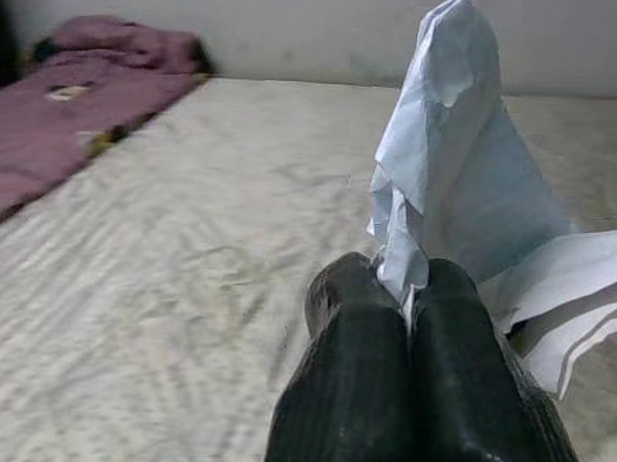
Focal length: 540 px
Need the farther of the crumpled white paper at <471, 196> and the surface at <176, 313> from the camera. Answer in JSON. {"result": "surface at <176, 313>"}
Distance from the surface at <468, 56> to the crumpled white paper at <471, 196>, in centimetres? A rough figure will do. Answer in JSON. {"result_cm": 4}
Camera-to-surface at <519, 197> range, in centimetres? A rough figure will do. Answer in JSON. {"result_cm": 12}
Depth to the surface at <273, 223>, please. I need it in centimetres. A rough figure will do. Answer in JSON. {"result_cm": 85}
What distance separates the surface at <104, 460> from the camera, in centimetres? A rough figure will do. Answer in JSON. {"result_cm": 51}
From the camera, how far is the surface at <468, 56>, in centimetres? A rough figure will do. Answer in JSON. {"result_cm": 9}
